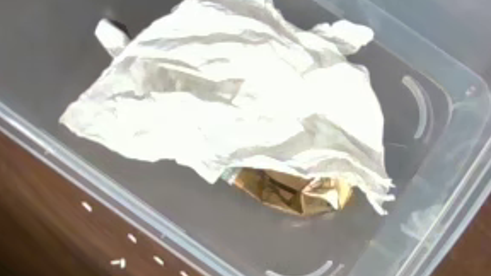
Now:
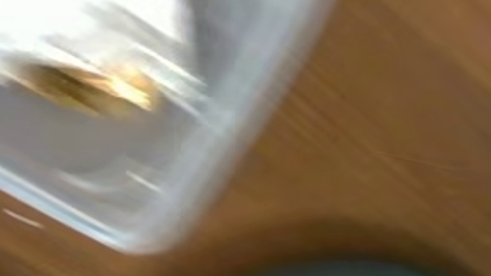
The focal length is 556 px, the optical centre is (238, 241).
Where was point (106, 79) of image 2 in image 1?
[317, 189]
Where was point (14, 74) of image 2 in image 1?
[238, 183]
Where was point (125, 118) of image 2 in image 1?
[326, 223]
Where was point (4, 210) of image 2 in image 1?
out of view
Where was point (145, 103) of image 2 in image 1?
[350, 211]
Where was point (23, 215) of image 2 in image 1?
out of view
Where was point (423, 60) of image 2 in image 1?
out of view
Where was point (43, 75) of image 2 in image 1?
[261, 185]
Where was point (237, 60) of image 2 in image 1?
[436, 172]
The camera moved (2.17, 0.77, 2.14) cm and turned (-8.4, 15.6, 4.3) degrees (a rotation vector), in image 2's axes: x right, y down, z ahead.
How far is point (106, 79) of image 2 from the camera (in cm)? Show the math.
Same point in image 1: (317, 189)
Lens distortion: small
Corrected for the turn = (317, 189) rotated by (8.4, -15.6, -4.3) degrees = (157, 104)
Parallax in x = 157 − 106 = 51 px
Pixels from centre = 157 − 238 = -81 px
Depth = (focal length × move right − pixels from centre × move ahead) ÷ parallax = (556 × 2.17 − (-81) × 2.14) ÷ 51 = (1206.52 − (-173.34)) ÷ 51 = 1379.86 ÷ 51 = 27.1 cm
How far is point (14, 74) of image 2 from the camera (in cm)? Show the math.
Same point in image 1: (238, 183)
Lens distortion: small
Corrected for the turn = (238, 183) rotated by (8.4, -15.6, -4.3) degrees = (72, 100)
Parallax in x = 72 − 14 = 58 px
Pixels from centre = 72 − 238 = -166 px
Depth = (focal length × move right − pixels from centre × move ahead) ÷ parallax = (556 × 2.17 − (-166) × 2.14) ÷ 58 = (1206.52 − (-355.24)) ÷ 58 = 1561.76 ÷ 58 = 26.9 cm
